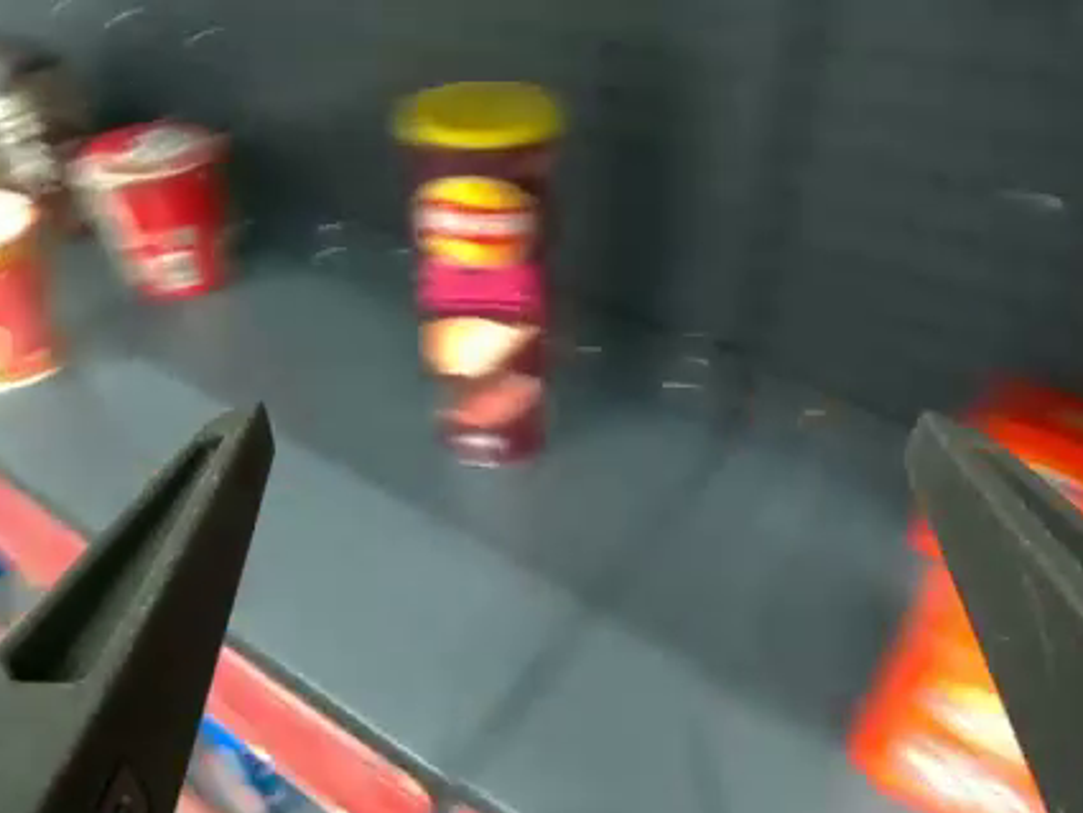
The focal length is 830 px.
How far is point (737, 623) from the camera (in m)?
0.410
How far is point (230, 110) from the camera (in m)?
0.639
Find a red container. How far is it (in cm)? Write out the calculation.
Pixel: (146, 174)
Edge pixels: (147, 123), (147, 294)
Apparent span = 294 - 123 = 171 px
True span ≈ 12.6 cm
Distance = focal length * true span / apparent span = 830 * 12.6 / 171 = 61.2 cm
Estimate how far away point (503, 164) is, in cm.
37.5
